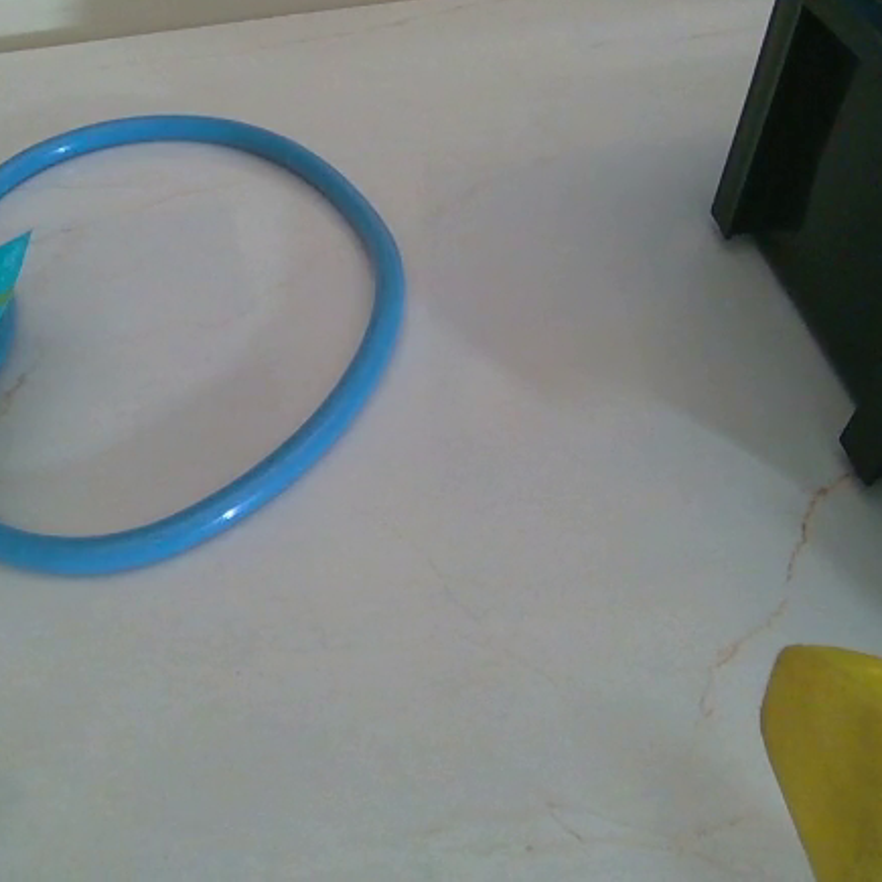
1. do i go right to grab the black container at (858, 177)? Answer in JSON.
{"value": true}
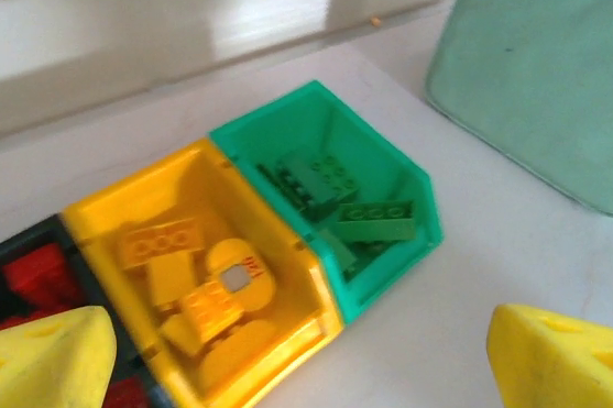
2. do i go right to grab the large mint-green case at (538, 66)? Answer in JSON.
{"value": true}
